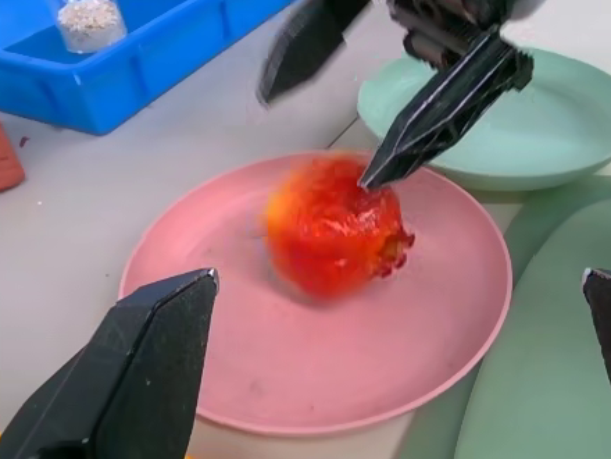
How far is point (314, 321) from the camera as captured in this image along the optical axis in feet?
0.903

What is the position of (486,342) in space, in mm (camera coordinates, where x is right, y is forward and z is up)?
(79, 231, -50)

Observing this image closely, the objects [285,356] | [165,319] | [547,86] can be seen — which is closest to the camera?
[165,319]

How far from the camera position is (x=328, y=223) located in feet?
0.792

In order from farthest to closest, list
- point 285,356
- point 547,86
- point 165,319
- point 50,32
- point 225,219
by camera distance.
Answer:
1. point 50,32
2. point 547,86
3. point 225,219
4. point 285,356
5. point 165,319

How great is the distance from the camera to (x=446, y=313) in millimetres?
263

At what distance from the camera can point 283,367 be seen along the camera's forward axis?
0.255 metres

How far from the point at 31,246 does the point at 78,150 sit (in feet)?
0.370

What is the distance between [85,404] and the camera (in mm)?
64

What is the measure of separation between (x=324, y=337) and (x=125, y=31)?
0.431 metres

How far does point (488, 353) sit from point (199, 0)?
38.7cm

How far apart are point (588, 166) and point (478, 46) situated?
145mm

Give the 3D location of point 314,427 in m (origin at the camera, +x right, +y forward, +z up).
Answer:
(0.004, 0.217, -0.080)

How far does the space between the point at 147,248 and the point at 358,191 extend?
5.16 inches

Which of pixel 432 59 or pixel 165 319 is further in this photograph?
pixel 432 59

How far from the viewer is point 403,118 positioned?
0.211 metres

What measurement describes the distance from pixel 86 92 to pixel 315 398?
30.0 cm

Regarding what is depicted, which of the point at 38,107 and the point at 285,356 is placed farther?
the point at 38,107

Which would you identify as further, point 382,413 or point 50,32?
point 50,32

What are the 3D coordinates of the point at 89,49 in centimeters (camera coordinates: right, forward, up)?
(-20.7, 55.7, 17.3)

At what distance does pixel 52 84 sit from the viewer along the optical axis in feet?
1.399

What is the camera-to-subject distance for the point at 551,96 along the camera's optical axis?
0.416 metres

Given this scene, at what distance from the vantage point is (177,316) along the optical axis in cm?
8.4
